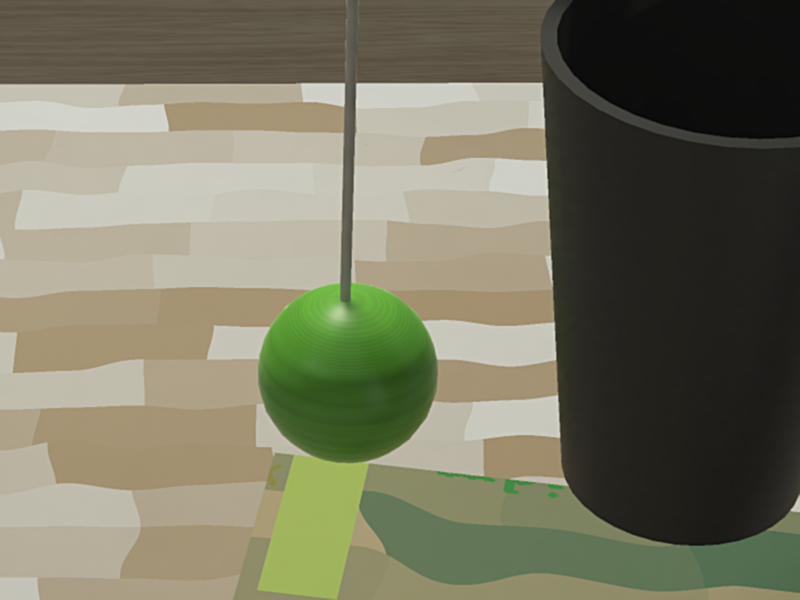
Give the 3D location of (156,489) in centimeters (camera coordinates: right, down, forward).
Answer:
(-6.8, 5.3, 71.2)

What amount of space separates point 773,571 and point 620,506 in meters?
0.20

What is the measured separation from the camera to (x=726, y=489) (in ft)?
1.63

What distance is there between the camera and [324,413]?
548 millimetres

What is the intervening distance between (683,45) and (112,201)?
358 millimetres

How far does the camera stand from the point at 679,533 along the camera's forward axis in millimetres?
505

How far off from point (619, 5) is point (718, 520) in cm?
10.2

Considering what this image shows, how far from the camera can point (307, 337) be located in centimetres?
54.9

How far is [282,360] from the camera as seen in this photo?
55.1 cm

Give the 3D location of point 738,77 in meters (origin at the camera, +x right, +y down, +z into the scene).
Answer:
(0.067, -0.044, 0.506)

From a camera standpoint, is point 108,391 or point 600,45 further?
point 108,391

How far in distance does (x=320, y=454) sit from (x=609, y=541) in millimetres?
164

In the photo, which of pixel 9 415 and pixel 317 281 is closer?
pixel 9 415

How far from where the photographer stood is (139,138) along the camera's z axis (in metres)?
0.86

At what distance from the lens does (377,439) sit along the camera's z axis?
0.55m

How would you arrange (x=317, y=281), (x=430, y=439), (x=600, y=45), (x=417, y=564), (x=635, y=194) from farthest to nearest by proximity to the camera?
(x=317, y=281) → (x=430, y=439) → (x=417, y=564) → (x=600, y=45) → (x=635, y=194)

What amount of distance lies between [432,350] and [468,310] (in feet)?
0.74

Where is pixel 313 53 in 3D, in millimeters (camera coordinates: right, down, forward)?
(-78, -223, 2323)

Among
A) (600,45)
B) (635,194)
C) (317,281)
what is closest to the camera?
(635,194)

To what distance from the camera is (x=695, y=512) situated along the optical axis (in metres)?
0.50

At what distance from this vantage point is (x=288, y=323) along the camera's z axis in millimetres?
554

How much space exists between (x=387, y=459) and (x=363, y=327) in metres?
0.18

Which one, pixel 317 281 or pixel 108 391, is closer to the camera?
pixel 108 391
